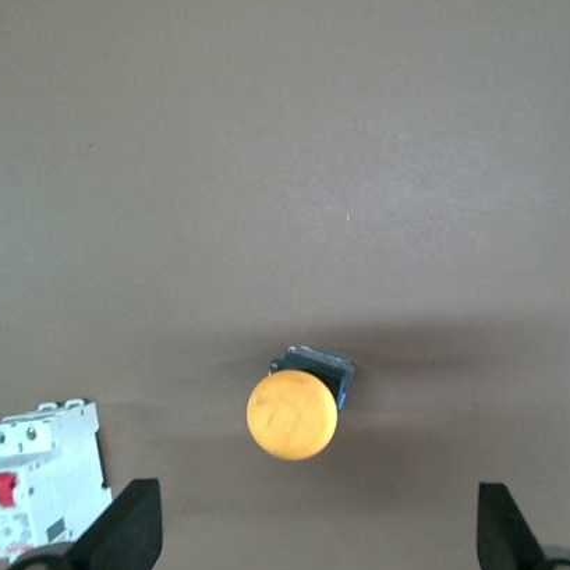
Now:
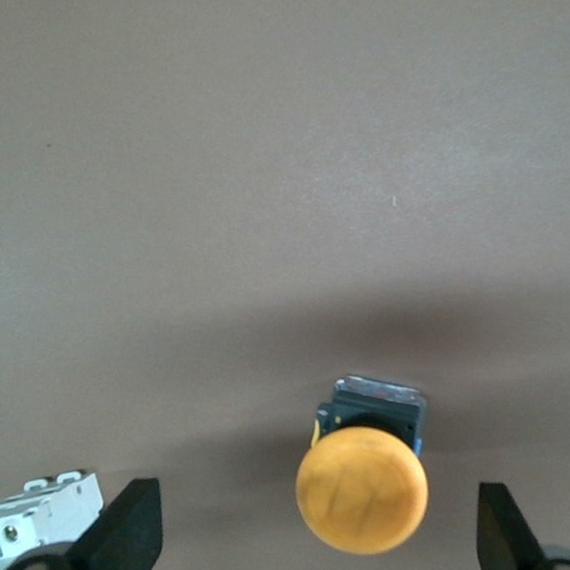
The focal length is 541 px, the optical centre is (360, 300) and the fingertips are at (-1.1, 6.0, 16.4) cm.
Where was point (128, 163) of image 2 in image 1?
[150, 165]
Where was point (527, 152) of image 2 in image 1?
[449, 192]
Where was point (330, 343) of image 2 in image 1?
[289, 319]
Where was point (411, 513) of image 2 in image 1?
[324, 432]
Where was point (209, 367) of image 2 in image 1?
[194, 328]
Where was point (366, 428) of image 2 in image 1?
[300, 372]
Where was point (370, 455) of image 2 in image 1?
[299, 388]
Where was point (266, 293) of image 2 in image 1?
[244, 276]
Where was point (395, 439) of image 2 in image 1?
[320, 382]
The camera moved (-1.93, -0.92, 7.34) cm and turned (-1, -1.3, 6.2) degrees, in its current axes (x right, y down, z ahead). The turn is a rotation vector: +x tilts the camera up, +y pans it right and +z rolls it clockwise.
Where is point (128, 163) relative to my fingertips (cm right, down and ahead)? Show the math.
In image 1: (150, 165)
Lens distortion: small
Without the rotation = (150, 165) rotated by (1, 1.3, -6.2) degrees = (149, 179)
Parallax in x = 149 − 128 = 21 px
Pixels from centre = 149 − 360 = -211 px
Depth = (focal length × move right − pixels from centre × move ahead) ÷ parallax = (541 × (-1.93) − (-211) × 7.34) ÷ 21 = (-1044.13 − (-1548.74)) ÷ 21 = 504.61 ÷ 21 = 24.0 cm
Right of the camera = (x − centre x) × depth ÷ focal length = (128 − 360) × 24.0 ÷ 541 = -10.3 cm
Down from the camera = (y − centre y) × depth ÷ focal length = (163 − 300) × 24.0 ÷ 541 = -6.1 cm
Offset = (right, down, depth) − fingertips = (-10.3, -6.1, 24.0) − (-1.1, 6.0, 16.4) = (-9.2, -12.1, 7.6) cm
If I closed now, would that point be between the fingertips? no
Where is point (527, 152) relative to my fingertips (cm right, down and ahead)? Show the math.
In image 1: (449, 192)
Lens distortion: small
Without the rotation = (449, 192) rotated by (1, 1.3, -6.2) degrees = (449, 172)
Parallax in x = 449 − 527 = -78 px
Pixels from centre = 449 − 360 = 89 px
Depth = (focal length × move right − pixels from centre × move ahead) ÷ parallax = (541 × (-1.93) − 89 × 7.34) ÷ (-78) = (-1044.13 − 653.26) ÷ (-78) = -1697.39 ÷ (-78) = 21.8 cm
Right of the camera = (x − centre x) × depth ÷ focal length = (527 − 360) × 21.8 ÷ 541 = 6.7 cm
Down from the camera = (y − centre y) × depth ÷ focal length = (152 − 300) × 21.8 ÷ 541 = -6.0 cm
Offset = (right, down, depth) − fingertips = (6.7, -6.0, 21.8) − (-1.1, 6.0, 16.4) = (7.8, -12.0, 5.4) cm
If I closed now, would that point be between the fingertips? no
